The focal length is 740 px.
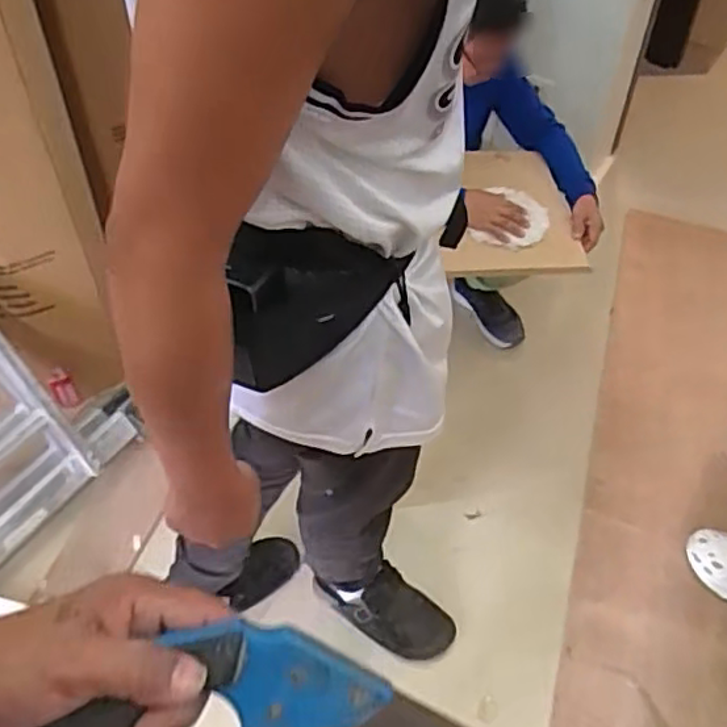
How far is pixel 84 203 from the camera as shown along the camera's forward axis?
1.372 meters

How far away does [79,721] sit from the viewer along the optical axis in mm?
419

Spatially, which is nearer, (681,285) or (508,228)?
(508,228)

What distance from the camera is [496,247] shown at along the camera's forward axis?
1433mm

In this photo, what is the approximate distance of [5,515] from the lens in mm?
1534

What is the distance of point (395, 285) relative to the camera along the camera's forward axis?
66.8 centimetres

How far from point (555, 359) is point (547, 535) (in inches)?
17.35

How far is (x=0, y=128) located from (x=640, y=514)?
4.608 ft

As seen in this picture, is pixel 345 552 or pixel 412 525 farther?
pixel 412 525

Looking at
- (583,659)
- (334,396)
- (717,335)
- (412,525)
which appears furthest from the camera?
(717,335)

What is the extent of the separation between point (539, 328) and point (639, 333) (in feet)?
0.934

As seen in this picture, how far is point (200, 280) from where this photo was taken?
1.688 feet

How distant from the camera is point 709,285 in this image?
1.927 metres

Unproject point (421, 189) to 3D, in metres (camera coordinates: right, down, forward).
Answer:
(0.051, -0.151, 0.626)

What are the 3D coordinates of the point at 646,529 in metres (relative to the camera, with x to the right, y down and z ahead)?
(0.591, 0.341, 1.541)

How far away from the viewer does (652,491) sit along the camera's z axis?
5.208 ft

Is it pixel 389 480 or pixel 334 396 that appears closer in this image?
pixel 334 396

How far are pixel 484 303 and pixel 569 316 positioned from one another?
0.712 feet

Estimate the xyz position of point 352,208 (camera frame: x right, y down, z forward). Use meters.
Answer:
(-0.007, -0.118, 0.554)

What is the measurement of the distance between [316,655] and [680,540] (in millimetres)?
1297

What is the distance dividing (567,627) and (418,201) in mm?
1069

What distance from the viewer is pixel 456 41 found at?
487mm

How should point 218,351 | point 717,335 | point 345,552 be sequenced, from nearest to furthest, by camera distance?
point 218,351
point 345,552
point 717,335
